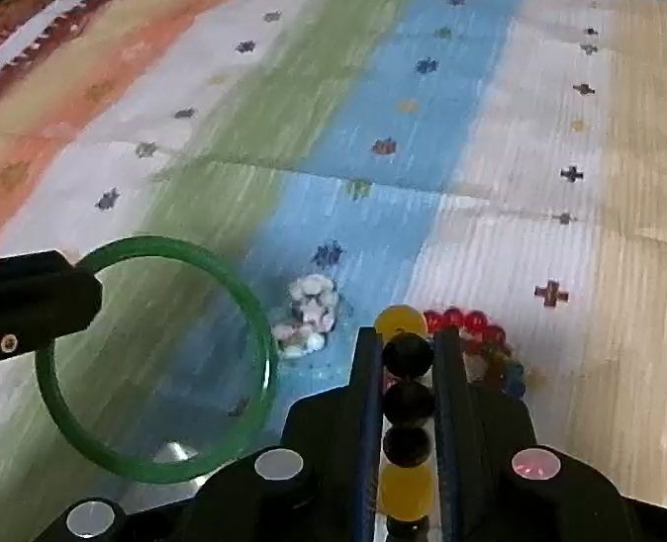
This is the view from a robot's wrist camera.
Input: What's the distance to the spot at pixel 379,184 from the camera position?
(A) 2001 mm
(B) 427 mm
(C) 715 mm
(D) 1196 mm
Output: (B)
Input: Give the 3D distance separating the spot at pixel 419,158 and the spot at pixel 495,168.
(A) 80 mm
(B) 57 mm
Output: (B)
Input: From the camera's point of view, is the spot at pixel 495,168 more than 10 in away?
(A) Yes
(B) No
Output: (A)
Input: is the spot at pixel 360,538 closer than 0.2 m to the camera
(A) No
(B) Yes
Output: (B)
